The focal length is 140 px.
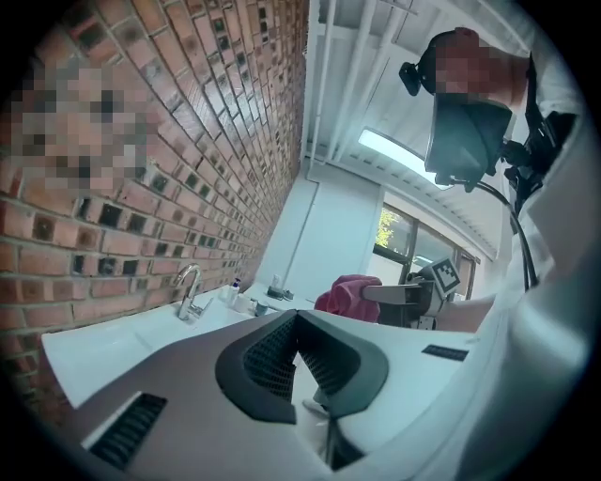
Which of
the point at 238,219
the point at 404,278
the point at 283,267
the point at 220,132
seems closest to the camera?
the point at 220,132

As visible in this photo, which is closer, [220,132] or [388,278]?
[220,132]

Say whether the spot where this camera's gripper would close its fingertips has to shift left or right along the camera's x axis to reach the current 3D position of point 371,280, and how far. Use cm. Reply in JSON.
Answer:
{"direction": "right", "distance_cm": 13.2}

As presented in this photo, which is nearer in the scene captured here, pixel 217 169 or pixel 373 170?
pixel 217 169

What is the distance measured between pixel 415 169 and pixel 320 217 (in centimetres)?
131.5

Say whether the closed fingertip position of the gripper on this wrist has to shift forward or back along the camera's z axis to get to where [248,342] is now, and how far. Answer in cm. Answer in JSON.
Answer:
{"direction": "back", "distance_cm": 5.4}

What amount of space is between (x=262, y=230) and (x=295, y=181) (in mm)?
1033

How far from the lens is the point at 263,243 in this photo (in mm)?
1611

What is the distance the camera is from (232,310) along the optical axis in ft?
2.488

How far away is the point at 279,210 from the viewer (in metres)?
1.778

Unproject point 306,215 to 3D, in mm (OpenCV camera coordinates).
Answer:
(138, -309, 1957)

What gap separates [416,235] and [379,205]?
1132mm

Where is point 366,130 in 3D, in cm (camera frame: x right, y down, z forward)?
(65.1, -100.2, 105.4)

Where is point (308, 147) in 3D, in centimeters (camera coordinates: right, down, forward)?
(18.4, -139.4, 198.3)

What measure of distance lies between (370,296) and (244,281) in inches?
55.49

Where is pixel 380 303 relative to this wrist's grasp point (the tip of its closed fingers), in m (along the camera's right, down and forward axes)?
(0.148, 0.070, 0.116)

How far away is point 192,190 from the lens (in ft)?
1.323

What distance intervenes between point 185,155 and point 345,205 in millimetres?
2001

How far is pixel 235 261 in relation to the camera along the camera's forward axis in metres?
1.001

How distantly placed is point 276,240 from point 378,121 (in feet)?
6.392

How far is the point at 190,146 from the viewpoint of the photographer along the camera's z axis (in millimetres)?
316

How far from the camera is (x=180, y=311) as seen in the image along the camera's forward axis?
1.453ft

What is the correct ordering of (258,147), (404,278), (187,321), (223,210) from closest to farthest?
(187,321) < (223,210) < (258,147) < (404,278)

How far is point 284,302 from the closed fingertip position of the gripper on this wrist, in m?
1.439

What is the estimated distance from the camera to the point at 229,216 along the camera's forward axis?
0.715 meters

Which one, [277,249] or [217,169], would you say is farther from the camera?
[277,249]

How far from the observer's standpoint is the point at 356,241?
193.2 cm
